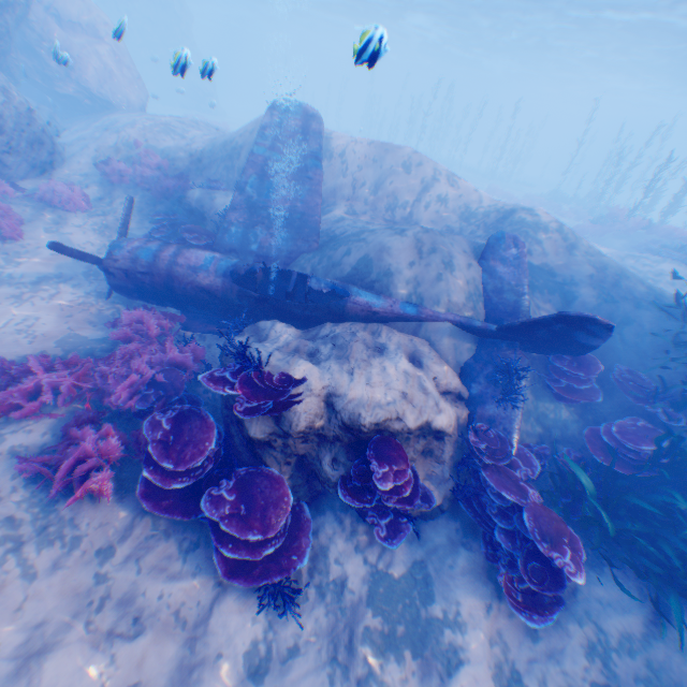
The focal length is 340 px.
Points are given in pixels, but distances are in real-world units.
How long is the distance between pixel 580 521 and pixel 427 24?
164 ft

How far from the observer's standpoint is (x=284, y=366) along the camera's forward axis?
5434 mm

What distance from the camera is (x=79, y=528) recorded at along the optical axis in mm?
4672

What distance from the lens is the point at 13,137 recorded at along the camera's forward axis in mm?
10852

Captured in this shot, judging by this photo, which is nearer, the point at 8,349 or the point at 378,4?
the point at 8,349

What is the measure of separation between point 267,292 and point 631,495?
8.00m

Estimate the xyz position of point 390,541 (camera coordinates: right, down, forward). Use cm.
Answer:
(68, 289, 502)

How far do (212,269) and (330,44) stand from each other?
8378 centimetres

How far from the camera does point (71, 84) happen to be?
55.1 feet

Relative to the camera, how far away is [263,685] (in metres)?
4.22

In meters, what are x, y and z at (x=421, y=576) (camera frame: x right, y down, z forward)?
(1.23, 3.68, 5.41)

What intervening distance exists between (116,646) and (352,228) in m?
9.12

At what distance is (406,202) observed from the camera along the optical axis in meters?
11.3

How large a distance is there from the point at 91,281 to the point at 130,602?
7.63 metres

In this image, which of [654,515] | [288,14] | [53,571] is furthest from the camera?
[288,14]

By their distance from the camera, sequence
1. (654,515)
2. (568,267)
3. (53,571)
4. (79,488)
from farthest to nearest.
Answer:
(568,267) > (654,515) > (79,488) > (53,571)

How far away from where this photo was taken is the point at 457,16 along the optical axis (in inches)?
1288

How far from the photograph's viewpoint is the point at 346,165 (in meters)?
11.9

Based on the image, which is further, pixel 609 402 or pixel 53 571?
pixel 609 402

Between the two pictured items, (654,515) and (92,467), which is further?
(654,515)

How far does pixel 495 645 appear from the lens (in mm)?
4953

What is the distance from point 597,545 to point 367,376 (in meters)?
4.73

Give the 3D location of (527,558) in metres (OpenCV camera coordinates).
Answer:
(2.68, 3.13, 5.00)
